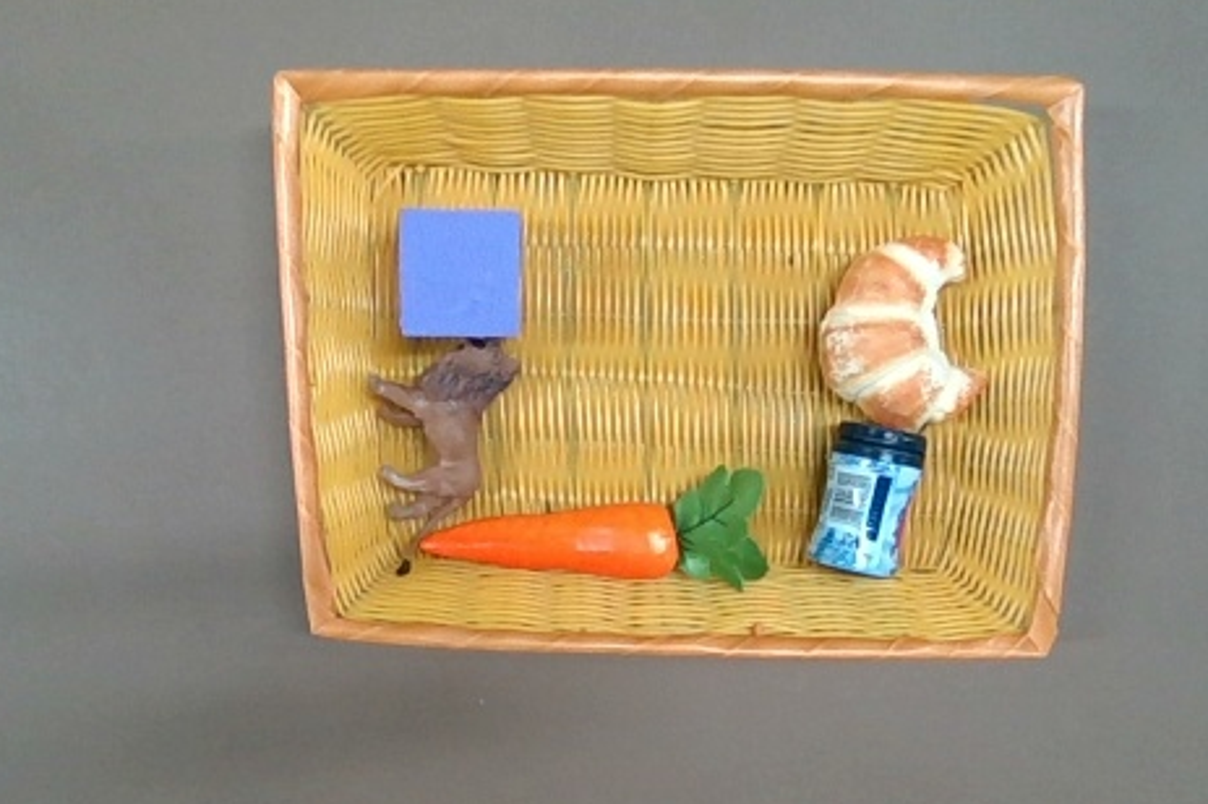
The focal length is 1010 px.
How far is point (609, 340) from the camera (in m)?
0.56
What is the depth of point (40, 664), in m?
0.60
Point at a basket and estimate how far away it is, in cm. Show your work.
Pixel: (697, 207)
Edge pixels: (288, 358), (1078, 367)
Apparent size = sqrt((1078 - 288)^2 + (367 - 358)^2) = 790 px
Actual size: about 39.5 cm
Depth = focal length * actual size / apparent size = 1010 * 39.5 / 790 = 50.5 cm
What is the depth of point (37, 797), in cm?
61.5
